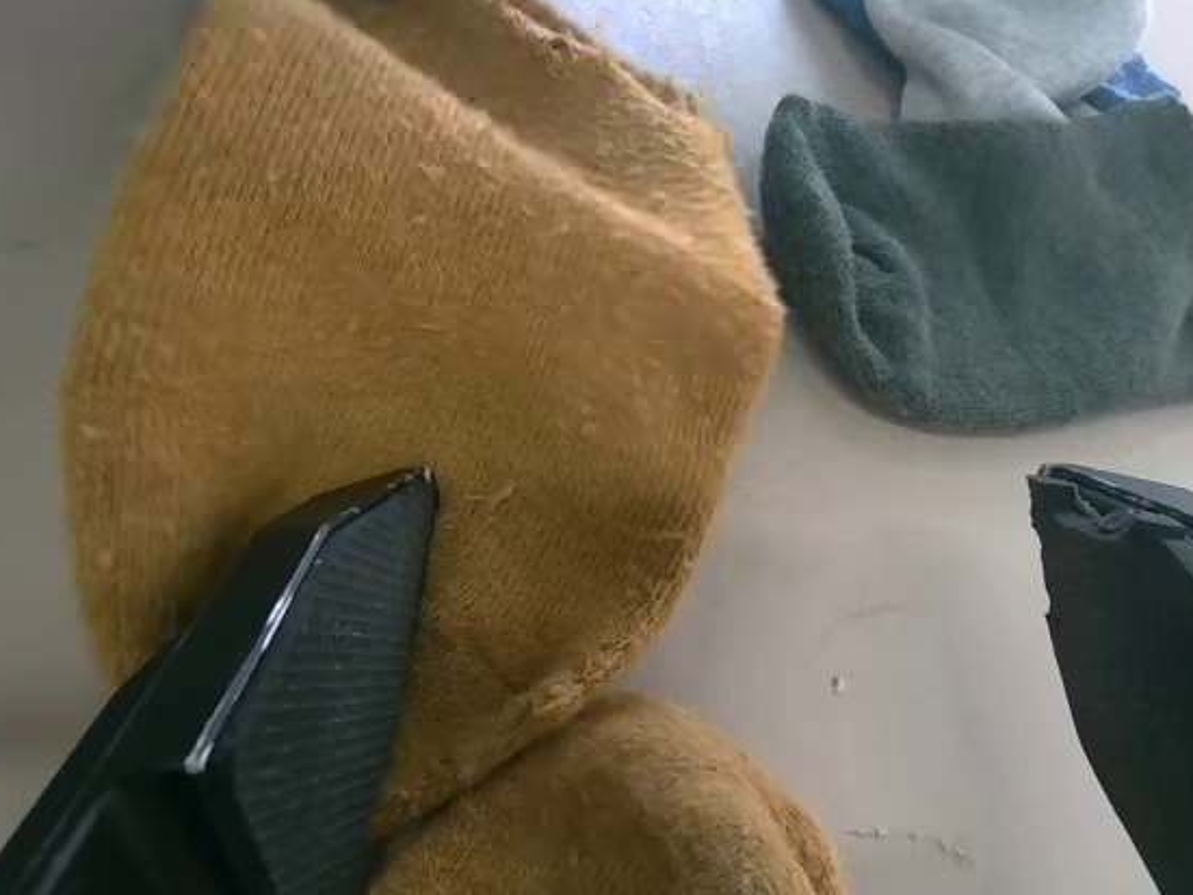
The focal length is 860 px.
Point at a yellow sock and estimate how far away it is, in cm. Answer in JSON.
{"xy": [408, 304], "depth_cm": 9.5}
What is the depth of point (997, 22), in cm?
21.9
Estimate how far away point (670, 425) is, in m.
0.101
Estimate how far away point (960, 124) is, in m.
0.190
